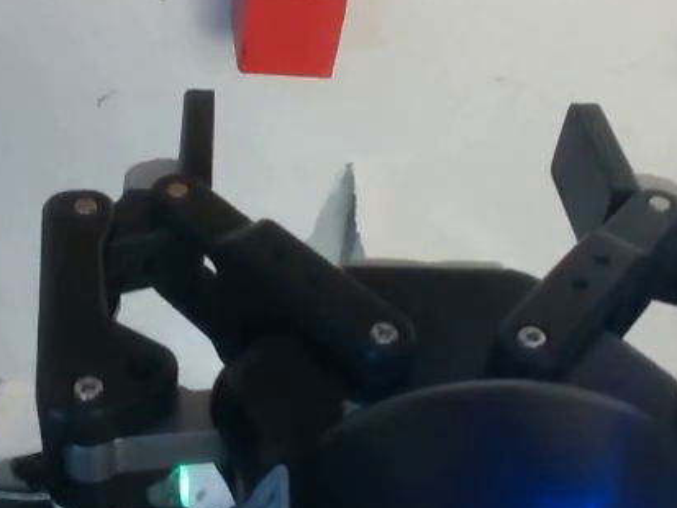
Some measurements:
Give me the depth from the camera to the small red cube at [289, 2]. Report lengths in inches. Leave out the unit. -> 18.4
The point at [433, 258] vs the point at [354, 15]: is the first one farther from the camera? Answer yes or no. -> yes
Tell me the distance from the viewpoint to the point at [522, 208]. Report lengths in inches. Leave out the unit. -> 26.4
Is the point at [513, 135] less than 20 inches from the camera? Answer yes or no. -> no
